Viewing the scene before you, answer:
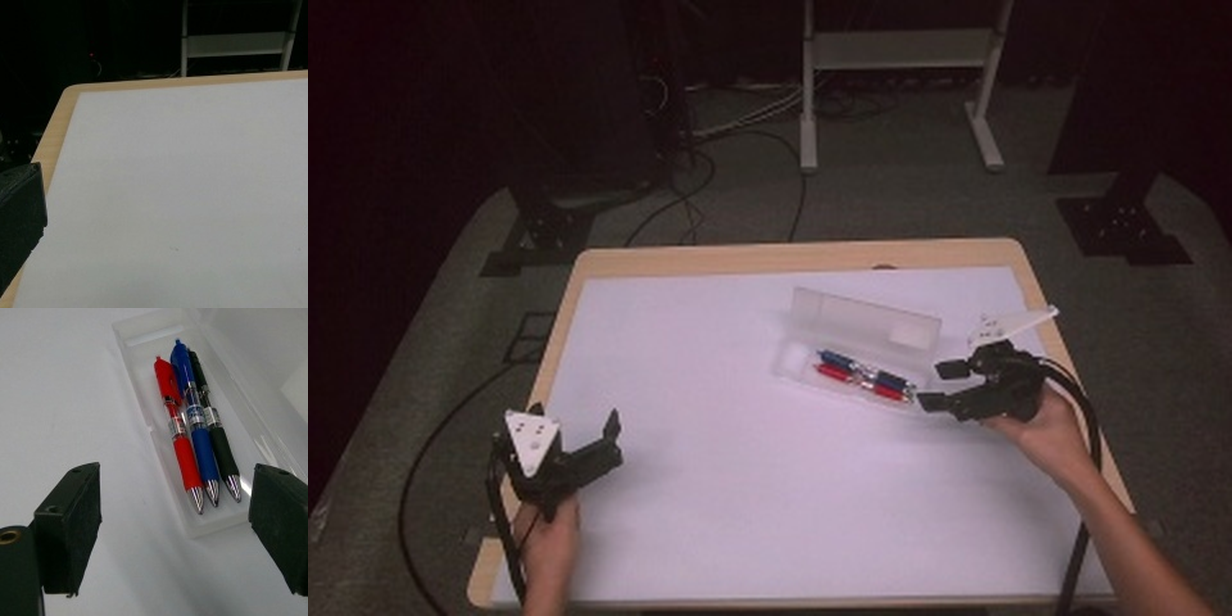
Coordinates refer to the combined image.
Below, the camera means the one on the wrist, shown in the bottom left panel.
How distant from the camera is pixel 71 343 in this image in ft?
0.933

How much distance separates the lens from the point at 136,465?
201mm

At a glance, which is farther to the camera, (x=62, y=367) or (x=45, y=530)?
(x=62, y=367)

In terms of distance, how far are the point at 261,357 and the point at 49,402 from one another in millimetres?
186

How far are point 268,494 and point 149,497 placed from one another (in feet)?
0.349

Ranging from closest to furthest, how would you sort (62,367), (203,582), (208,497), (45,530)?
(45,530)
(203,582)
(208,497)
(62,367)

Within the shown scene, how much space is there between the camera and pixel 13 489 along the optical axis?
0.663 feet

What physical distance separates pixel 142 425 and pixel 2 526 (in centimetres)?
12.4

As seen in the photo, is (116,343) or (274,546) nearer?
(274,546)

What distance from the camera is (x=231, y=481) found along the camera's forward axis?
0.176 metres

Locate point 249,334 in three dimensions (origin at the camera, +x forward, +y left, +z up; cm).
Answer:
(25.3, -8.7, 11.6)

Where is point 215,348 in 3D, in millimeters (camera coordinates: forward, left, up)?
(255, -56, 104)

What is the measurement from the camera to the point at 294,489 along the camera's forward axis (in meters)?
0.080

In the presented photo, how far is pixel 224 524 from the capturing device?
171mm

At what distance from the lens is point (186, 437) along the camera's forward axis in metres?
0.196

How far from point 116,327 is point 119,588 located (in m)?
0.229

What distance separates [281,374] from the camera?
7.58 inches
